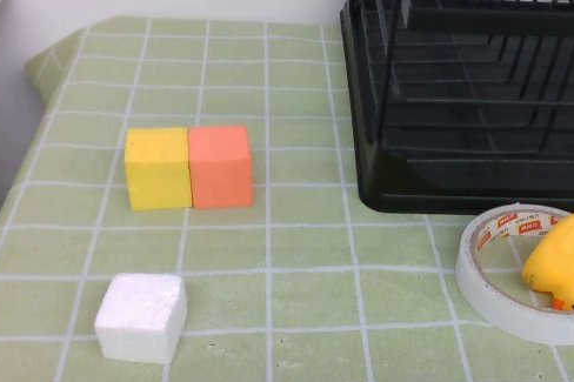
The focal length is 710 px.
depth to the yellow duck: 38.8 cm
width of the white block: 4.4 cm
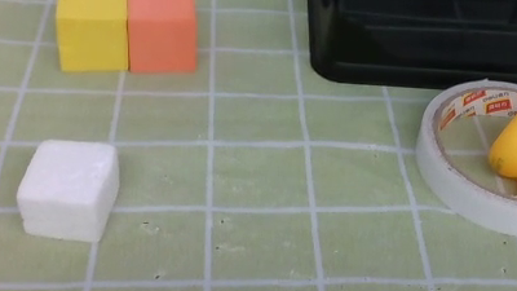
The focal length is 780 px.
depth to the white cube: 34.1 cm
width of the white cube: 4.4 cm
